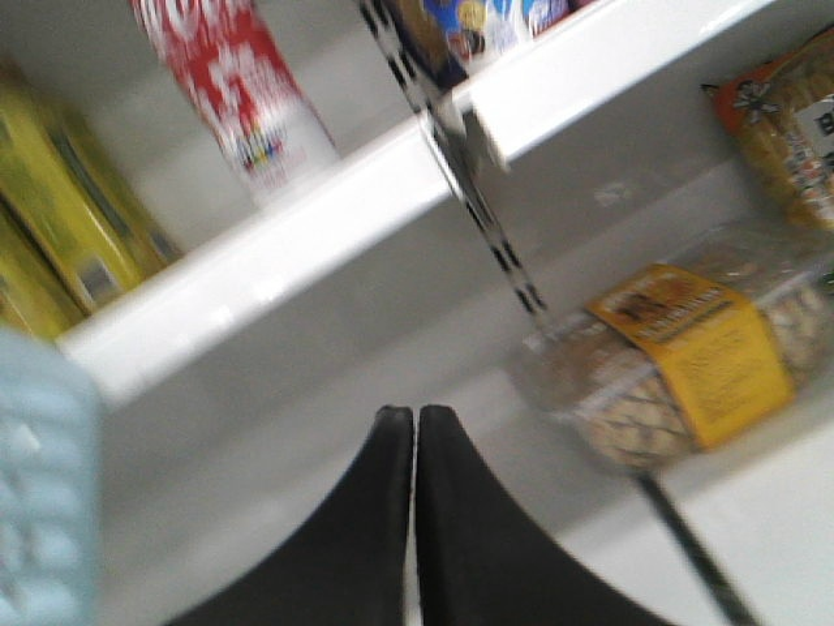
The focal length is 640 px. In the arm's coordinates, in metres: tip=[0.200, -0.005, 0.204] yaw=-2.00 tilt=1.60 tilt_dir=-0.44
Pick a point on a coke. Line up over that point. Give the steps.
Coke: pixel (241, 91)
Going straight down, the gripper lands: below the image
Offset right in the image ≈ -0.040 m
Offset up in the image ≈ 0.215 m
Image right, in the arm's axes = (cos(yaw), sin(yaw)) = (cos(-2.00), sin(-2.00)) = (-0.416, -0.909)
Image up, in the arm's axes = (-sin(yaw), cos(yaw)) = (0.909, -0.416)
Move = offset right * image right + offset up * image up = -0.040 * (-0.416, -0.909) + 0.215 * (0.909, -0.416) = (0.212, -0.053) m
Target = tip + move = (0.200, -0.005) + (0.212, -0.053) = (0.412, -0.058) m
Length of the move = sqrt(0.212^2 + (-0.053)^2) = 0.219 m
Already lined up (within 0.02 m)? 0.219 >= 0.02, so no
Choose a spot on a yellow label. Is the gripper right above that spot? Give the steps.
Yellow label: pixel (678, 354)
Going straight down, the gripper lands: below the image
Offset right in the image ≈ 0.089 m
Offset up in the image ≈ 0.286 m
Image right, in the arm's axes = (cos(yaw), sin(yaw)) = (cos(-2.00), sin(-2.00)) = (-0.416, -0.909)
Image up, in the arm's axes = (-sin(yaw), cos(yaw)) = (0.909, -0.416)
Move = offset right * image right + offset up * image up = 0.089 * (-0.416, -0.909) + 0.286 * (0.909, -0.416) = (0.223, -0.200) m
Target = tip + move = (0.200, -0.005) + (0.223, -0.200) = (0.423, -0.205) m
Length of the move = sqrt(0.223^2 + (-0.200)^2) = 0.300 m
Lined up (within 0.02 m)? 0.300 >= 0.02, so no
